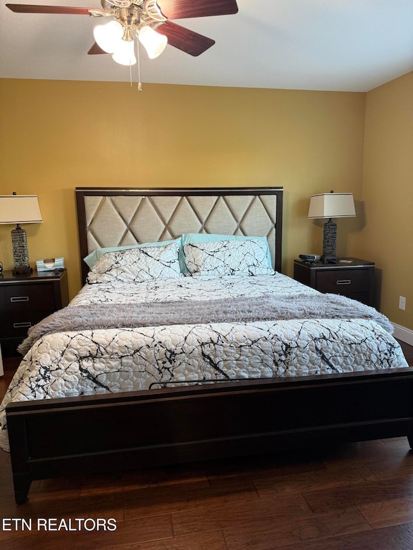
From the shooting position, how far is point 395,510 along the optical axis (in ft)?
5.15

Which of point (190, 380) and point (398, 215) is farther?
point (398, 215)

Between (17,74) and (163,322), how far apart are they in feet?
9.47

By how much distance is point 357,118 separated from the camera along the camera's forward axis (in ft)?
13.0

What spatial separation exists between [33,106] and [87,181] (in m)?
0.81

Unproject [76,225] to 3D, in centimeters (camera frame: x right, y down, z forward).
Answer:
(-130, -50, 364)

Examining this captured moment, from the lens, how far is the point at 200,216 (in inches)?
147

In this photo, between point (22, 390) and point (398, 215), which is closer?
point (22, 390)

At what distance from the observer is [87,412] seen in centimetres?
159

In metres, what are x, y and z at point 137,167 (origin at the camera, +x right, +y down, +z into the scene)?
(-0.70, -1.08, 3.68)

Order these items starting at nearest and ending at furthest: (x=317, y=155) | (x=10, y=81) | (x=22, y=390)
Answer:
(x=22, y=390) → (x=10, y=81) → (x=317, y=155)

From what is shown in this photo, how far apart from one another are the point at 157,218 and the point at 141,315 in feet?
6.09

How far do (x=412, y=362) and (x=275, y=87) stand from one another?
291 centimetres

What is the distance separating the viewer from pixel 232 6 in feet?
5.69

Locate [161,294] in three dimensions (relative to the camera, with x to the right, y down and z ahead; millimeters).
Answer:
(-329, 140, 2639)

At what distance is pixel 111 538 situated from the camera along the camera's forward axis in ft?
4.81

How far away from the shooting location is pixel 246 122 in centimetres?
379

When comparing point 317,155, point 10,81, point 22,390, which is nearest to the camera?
point 22,390

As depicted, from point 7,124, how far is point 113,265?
171cm

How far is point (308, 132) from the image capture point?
391 centimetres

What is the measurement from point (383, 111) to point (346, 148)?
1.59ft

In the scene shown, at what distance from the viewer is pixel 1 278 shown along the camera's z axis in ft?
10.5

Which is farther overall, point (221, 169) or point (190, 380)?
point (221, 169)
